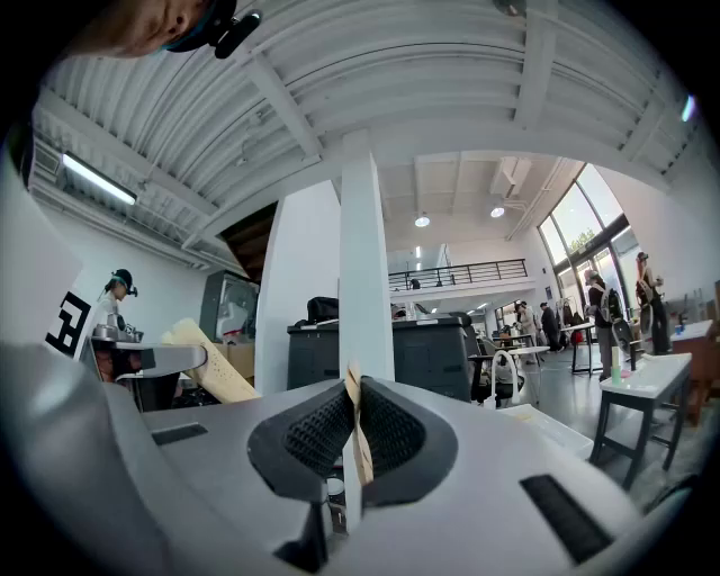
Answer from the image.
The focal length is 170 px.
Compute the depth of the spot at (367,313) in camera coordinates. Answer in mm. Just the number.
719
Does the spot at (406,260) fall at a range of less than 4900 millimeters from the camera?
no
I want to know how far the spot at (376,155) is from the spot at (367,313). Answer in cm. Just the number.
134.7
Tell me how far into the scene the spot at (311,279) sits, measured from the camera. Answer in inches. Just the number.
73.8
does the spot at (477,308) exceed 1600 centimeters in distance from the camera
no
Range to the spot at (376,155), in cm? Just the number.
121.8
